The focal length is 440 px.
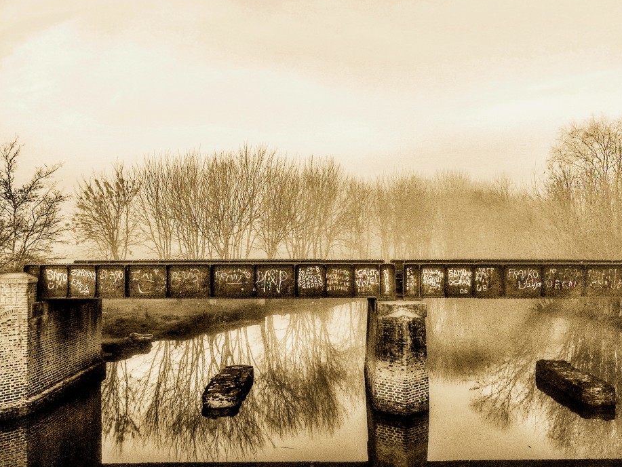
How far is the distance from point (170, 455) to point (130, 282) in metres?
5.29

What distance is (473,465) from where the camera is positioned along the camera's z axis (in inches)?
399

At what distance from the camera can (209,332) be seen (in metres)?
24.8

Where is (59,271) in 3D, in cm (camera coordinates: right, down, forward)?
(-735, 109, 1376)

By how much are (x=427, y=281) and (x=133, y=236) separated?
27.4 meters

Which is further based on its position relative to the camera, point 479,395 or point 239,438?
point 479,395

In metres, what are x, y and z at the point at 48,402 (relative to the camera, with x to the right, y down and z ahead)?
(-7.49, 4.83, 13.57)

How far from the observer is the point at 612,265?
1315 centimetres

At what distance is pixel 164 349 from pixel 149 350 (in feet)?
2.06

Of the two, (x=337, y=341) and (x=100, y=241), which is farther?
(x=100, y=241)

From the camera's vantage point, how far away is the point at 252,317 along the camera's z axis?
2944cm

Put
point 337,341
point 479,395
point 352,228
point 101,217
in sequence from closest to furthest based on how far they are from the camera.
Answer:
point 479,395
point 337,341
point 101,217
point 352,228

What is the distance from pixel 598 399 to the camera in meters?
12.5

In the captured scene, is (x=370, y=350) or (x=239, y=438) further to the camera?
(x=370, y=350)

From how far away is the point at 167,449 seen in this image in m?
11.4

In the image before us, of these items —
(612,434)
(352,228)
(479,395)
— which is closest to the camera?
(612,434)

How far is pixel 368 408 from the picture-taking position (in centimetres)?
1354

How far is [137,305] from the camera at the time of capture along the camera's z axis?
2813 cm

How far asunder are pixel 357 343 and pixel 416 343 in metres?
11.3

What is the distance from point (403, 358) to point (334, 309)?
77.2 feet

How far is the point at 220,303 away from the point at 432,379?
19506mm

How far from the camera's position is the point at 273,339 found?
79.9 feet

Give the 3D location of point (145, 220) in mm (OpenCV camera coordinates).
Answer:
(-12400, -1026, 34702)
